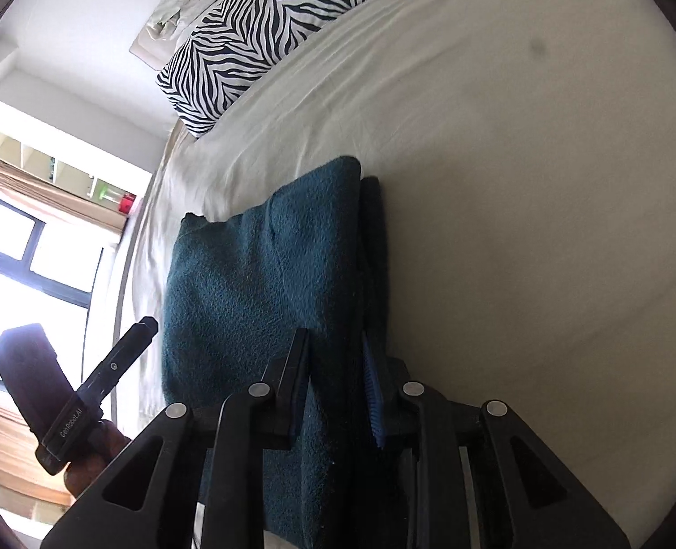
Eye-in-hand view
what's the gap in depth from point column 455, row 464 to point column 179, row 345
0.153 meters
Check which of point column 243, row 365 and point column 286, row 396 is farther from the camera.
Point column 243, row 365
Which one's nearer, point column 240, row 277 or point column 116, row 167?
Point column 240, row 277
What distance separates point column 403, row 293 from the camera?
0.154 meters
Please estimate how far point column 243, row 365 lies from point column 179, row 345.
0.077 meters
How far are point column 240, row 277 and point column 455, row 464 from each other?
0.187 meters
